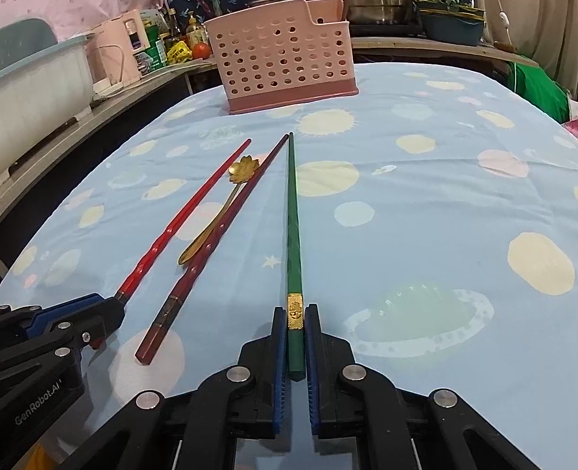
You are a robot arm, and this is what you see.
the green chopstick at (294, 220) further than 11 in from cam
Options: Yes | No
No
which of the spot at pixel (521, 224) and the spot at pixel (187, 55) does the camera see from farther away
Options: the spot at pixel (187, 55) | the spot at pixel (521, 224)
the spot at pixel (187, 55)
how far away is the spot at pixel (333, 362) from the camera in this shot
Options: 3.1 in | 2.2 in
3.1 in
What's the spatial distance between the green chopstick at (294, 220) and the spot at pixel (187, 55)?
Options: 44.9 in | 22.1 in
44.9 in
how far away is the spot at pixel (104, 328) from the camera in this shot
Options: 10.0 in | 5.0 in | 2.5 in
5.0 in
Could you check if the spot at pixel (197, 273) is closer to the camera than 4 in?
Options: No | Yes
No
